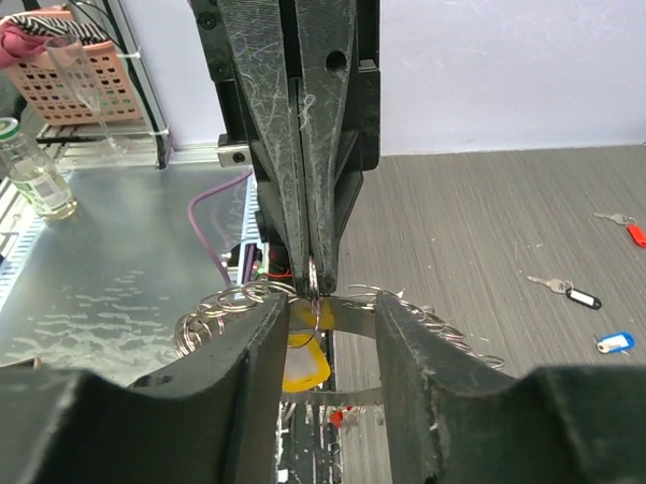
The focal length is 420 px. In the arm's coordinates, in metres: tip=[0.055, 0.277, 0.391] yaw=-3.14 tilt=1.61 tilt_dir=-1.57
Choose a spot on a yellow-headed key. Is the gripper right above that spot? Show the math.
Yellow-headed key: at (303, 360)
Spot straight below the gripper: (330, 302)
Error right in the image ≈ -0.010 m
Error up in the image ≈ -0.012 m
Image right, in the arm's axes = (cos(yaw), sin(yaw)) = (cos(-3.14), sin(-3.14)) = (-1.000, -0.002)
Image up, in the arm's axes = (-sin(yaw), cos(yaw)) = (0.002, -1.000)
Move = error right × image right + error up × image up = -0.010 × (-1.000, -0.002) + (-0.012) × (0.002, -1.000) = (0.010, 0.012) m
New position = tip + move = (0.055, 0.277) + (0.010, 0.012) = (0.065, 0.289) m
Length of the move = √(0.010² + 0.012²) = 0.016 m
Lined up (within 0.02 m)? 0.016 < 0.02, so yes
